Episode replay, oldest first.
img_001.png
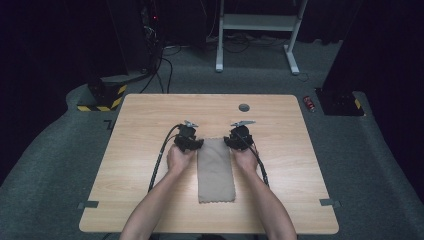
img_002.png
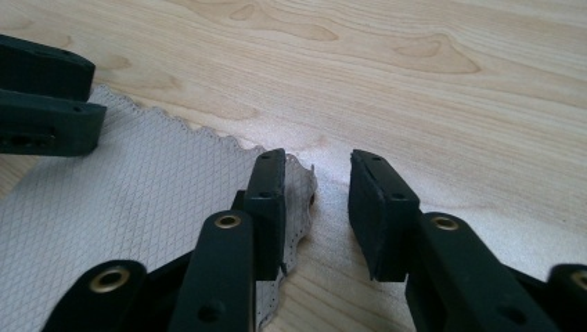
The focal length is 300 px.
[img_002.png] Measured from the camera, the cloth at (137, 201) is 0.111 meters away.
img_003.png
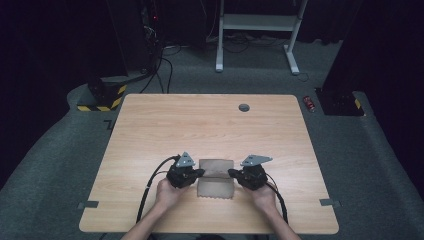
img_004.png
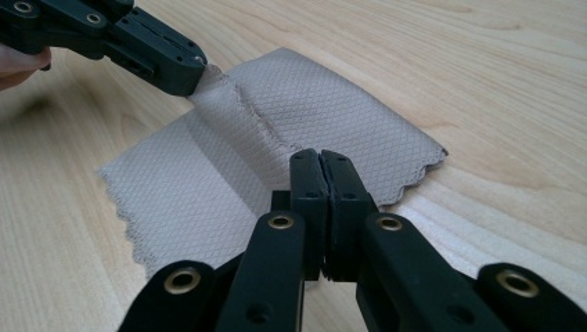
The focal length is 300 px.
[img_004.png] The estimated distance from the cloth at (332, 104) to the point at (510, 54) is 0.116 meters.
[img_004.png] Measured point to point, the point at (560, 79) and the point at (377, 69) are 0.097 meters apart.
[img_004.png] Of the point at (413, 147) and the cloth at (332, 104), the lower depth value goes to the point at (413, 147).
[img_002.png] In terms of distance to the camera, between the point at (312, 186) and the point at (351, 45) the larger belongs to the point at (351, 45).
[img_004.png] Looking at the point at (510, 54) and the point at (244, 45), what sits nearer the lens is the point at (510, 54).
